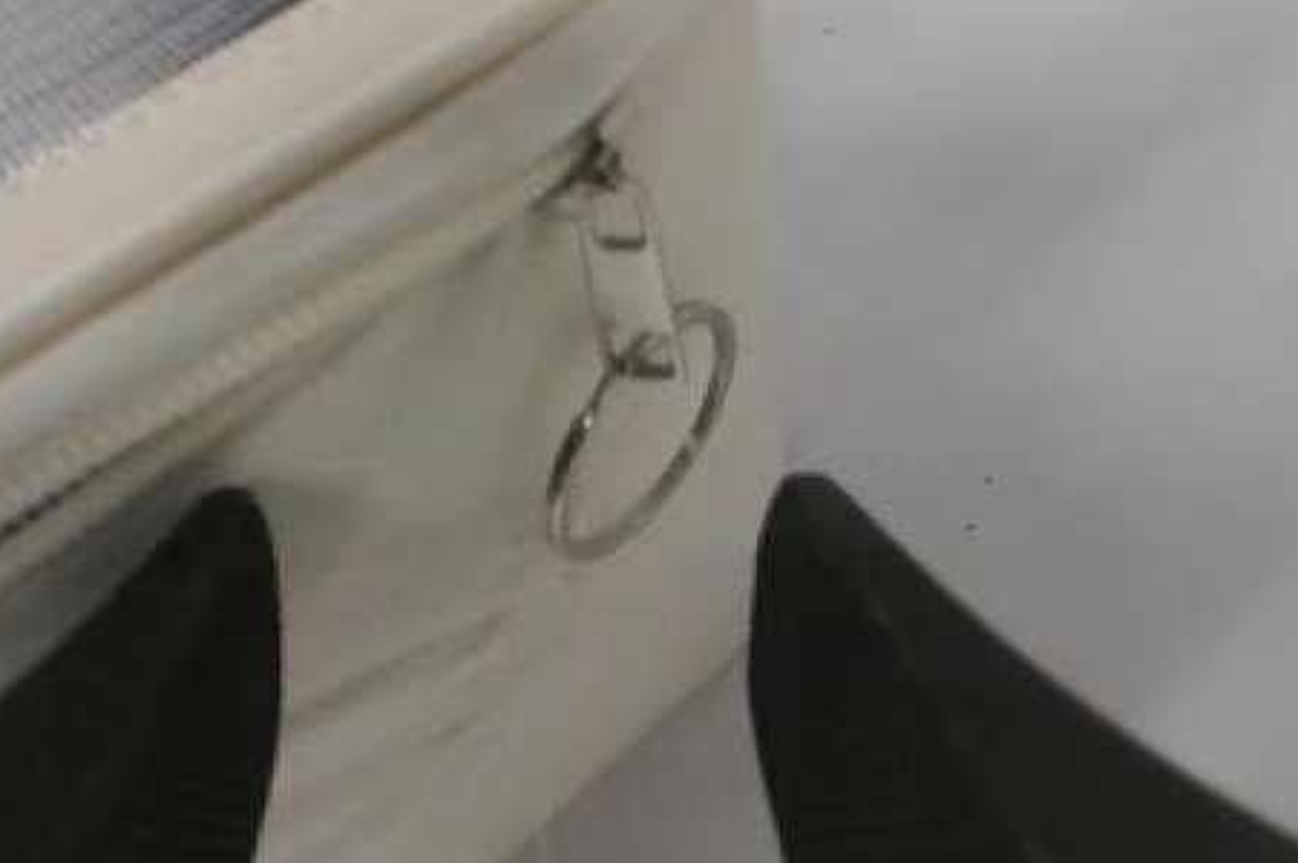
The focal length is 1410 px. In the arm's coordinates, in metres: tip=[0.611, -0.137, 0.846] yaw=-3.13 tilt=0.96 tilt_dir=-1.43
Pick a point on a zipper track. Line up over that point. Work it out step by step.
Zipper track: pixel (182, 392)
Spot straight below the gripper: (632, 826)
Offset right in the image ≈ -0.020 m
Offset up in the image ≈ 0.008 m
Image right, in the arm's axes = (cos(yaw), sin(yaw)) = (cos(-3.13), sin(-3.13)) = (-1.000, -0.012)
Image up, in the arm's axes = (-sin(yaw), cos(yaw)) = (0.012, -1.000)
Move = offset right · image right + offset up · image up = -0.020 · (-1.000, -0.012) + 0.008 · (0.012, -1.000) = (0.020, -0.008) m
Goal = tip + move = (0.611, -0.137) + (0.020, -0.008) = (0.631, -0.145) m
Distance to move = √(0.020² + (-0.008)²) = 0.022 m
Lined up already (within 0.02 m)? 0.022 ≥ 0.02, so no
